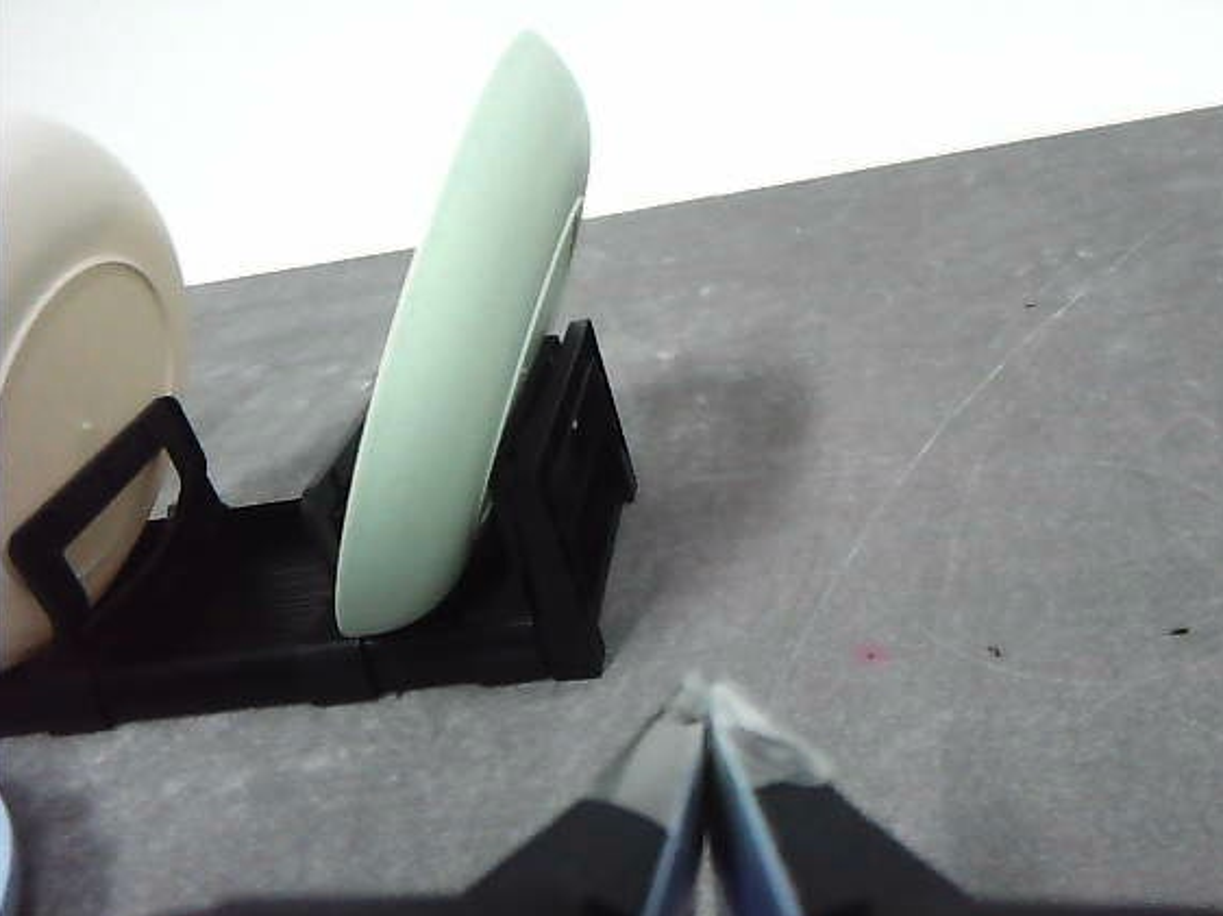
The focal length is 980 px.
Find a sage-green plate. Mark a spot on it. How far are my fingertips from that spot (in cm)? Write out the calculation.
Where the fingertips would meet: at (708, 708), depth ≈ 13.4 cm
Sage-green plate: at (464, 327), depth ≈ 23.5 cm
Ahead = object depth − fingertip depth = 23.5 − 13.4 = 10.1 cm
Right of the fingertips ≈ -5.9 cm
Down from the fingertips ≈ -7.2 cm
Total distance = √(ahead² + right² + down²) = √(10.1² + (-5.9)² + (-7.2)²) = 13.7 cm
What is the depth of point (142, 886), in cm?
28.7
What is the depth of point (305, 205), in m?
0.783
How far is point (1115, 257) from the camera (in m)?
0.511
